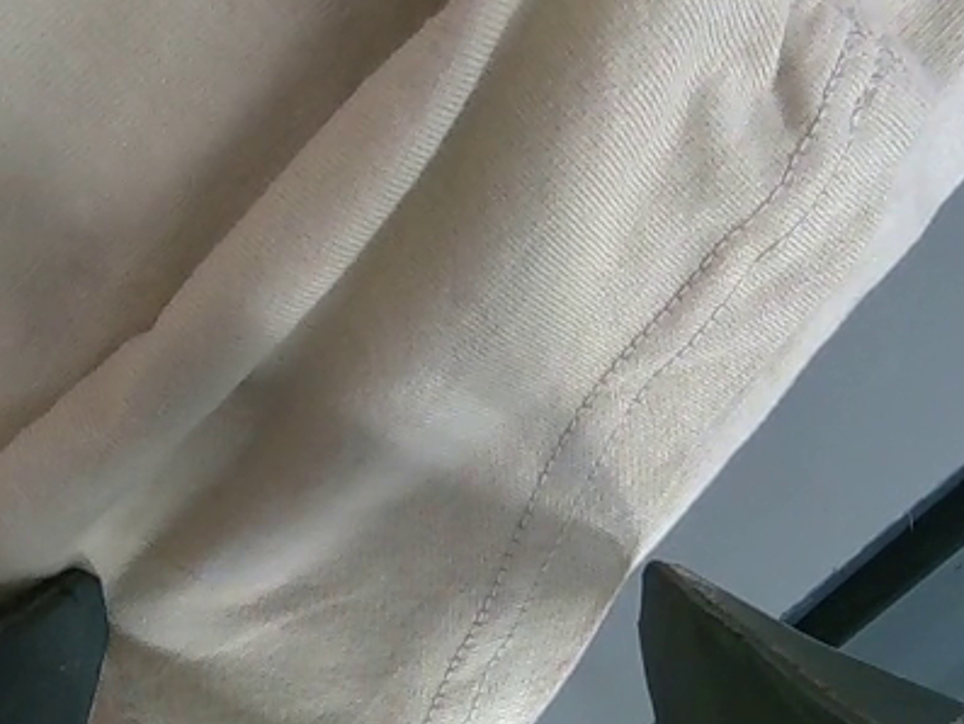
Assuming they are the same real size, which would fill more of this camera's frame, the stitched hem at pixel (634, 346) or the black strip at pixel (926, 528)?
the stitched hem
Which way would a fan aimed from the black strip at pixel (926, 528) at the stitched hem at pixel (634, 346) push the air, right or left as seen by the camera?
left
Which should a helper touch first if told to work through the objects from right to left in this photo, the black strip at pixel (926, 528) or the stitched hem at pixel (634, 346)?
the black strip
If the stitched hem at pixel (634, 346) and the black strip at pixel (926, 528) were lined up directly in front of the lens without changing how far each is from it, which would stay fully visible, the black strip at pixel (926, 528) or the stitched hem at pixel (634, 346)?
the stitched hem
